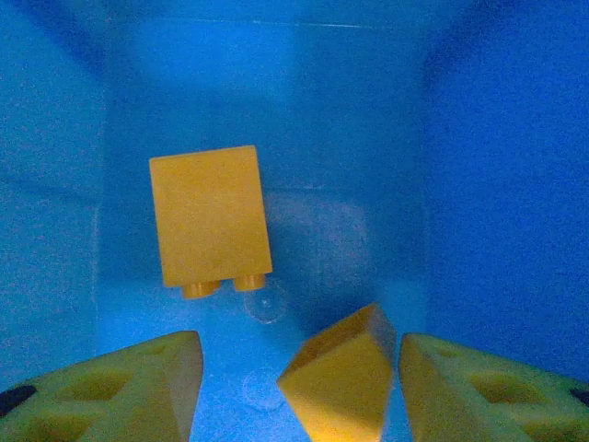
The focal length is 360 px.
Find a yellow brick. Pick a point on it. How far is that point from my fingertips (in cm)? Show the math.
Where the fingertips would meet: pixel (299, 352), depth ≈ 9.3 cm
Yellow brick: pixel (340, 381), depth ≈ 9.3 cm
Forward = object depth − fingertip depth = 9.3 − 9.3 = 0.0 cm
Right of the fingertips ≈ 1.1 cm
Down from the fingertips ≈ 0.8 cm
Straight-line distance = √(forward² + right² + down²) = √(0.0² + 1.1² + 0.8²) = 1.4 cm
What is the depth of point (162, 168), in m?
0.105
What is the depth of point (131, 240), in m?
0.134
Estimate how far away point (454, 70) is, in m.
0.129
